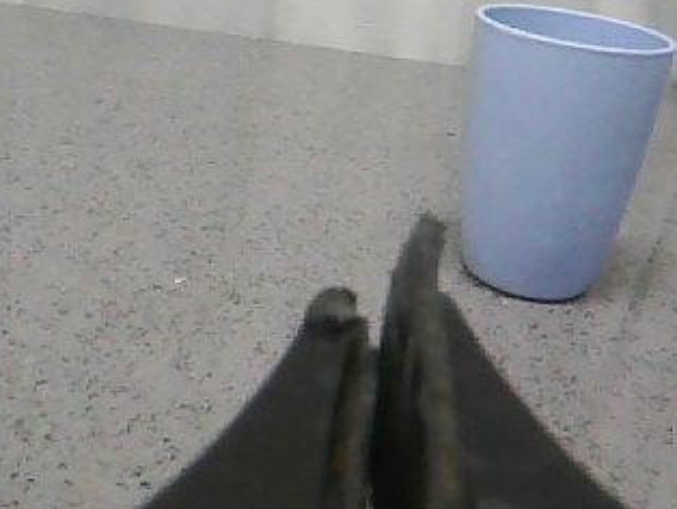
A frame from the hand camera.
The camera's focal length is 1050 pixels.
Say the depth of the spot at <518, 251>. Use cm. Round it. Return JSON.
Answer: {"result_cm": 41}
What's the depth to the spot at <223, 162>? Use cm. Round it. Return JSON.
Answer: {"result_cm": 53}
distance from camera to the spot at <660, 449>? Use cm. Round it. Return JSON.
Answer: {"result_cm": 33}
